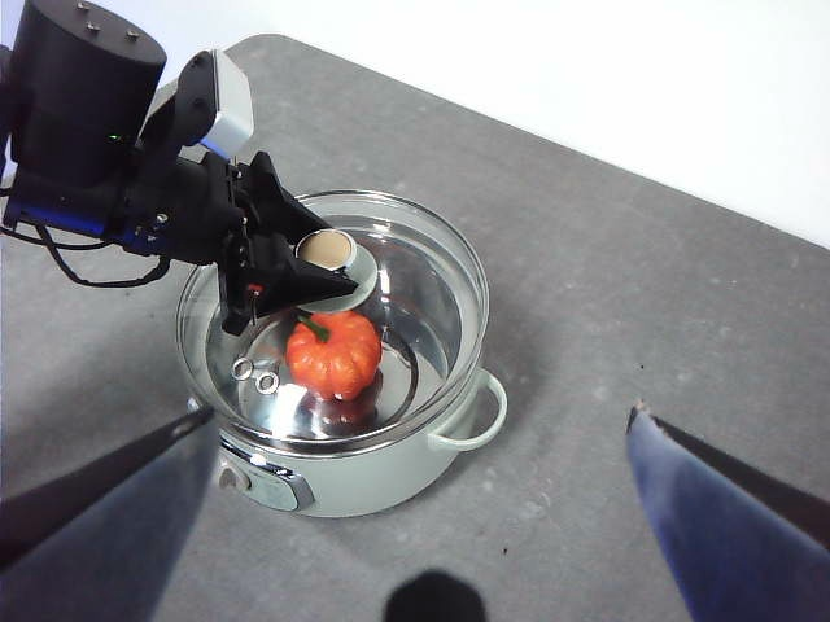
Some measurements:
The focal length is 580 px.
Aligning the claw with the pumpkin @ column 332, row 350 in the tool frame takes 3.0 inches to the left and 5.3 inches down.
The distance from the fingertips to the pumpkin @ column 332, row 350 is 14.1 inches.
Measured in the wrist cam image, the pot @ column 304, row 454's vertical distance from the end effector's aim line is 6.4 inches down.
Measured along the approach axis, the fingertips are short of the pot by 8.7 inches.
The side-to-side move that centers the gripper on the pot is 3.2 inches to the left.
